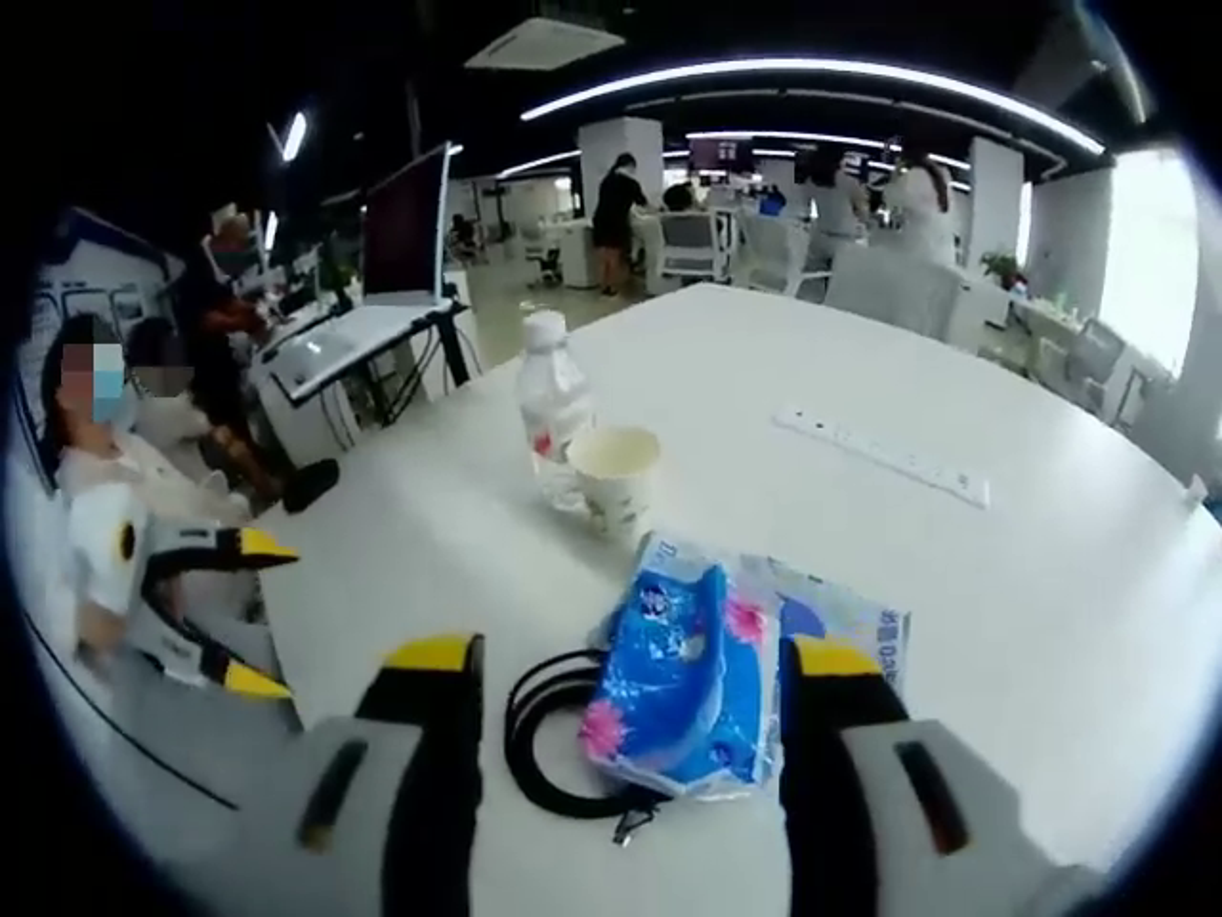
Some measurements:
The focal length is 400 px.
| gripper opening for the paper cup | 5.4cm |
| sensor-to-white-capped bottle distance | 29.7cm |
| direct distance the white power strip located at (965, 486)–the paper cup located at (613, 459) | 40.8cm |
| the paper cup actual length | 8.8cm |
